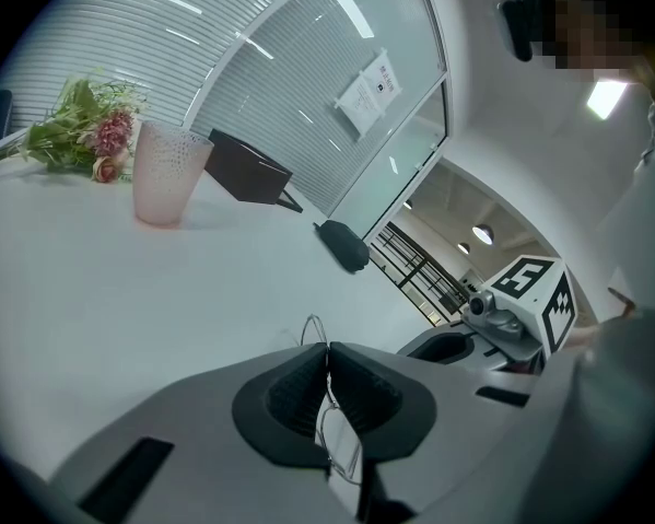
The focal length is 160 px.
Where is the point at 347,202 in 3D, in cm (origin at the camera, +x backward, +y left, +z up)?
(-134.6, -16.6, 50.0)

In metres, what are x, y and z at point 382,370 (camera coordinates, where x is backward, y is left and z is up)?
(-0.066, -0.025, -0.050)

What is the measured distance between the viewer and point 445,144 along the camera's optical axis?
5.252ft

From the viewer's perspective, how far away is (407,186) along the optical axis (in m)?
1.864

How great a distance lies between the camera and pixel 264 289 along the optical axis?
0.175 m

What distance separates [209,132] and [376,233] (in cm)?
205.3

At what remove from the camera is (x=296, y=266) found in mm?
254

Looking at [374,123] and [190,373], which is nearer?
[190,373]

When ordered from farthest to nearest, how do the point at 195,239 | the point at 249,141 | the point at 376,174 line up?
the point at 376,174
the point at 249,141
the point at 195,239

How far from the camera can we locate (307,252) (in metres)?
0.316

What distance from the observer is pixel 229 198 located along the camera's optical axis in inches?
11.07

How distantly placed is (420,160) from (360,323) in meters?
2.247

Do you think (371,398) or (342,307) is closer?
(371,398)

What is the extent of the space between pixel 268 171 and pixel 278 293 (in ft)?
0.856

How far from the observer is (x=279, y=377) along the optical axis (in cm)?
5.9

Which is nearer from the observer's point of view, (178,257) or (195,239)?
(178,257)

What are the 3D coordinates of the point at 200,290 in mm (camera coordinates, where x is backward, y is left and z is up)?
(-123, 111, -25)

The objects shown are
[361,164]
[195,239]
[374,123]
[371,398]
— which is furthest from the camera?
[361,164]

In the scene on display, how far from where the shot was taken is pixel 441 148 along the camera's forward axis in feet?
5.294

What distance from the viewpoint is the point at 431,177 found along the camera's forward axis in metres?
3.433

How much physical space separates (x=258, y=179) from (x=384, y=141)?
1.214 meters

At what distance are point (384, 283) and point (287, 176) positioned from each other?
0.393 m

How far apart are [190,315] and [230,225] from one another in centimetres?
15.7
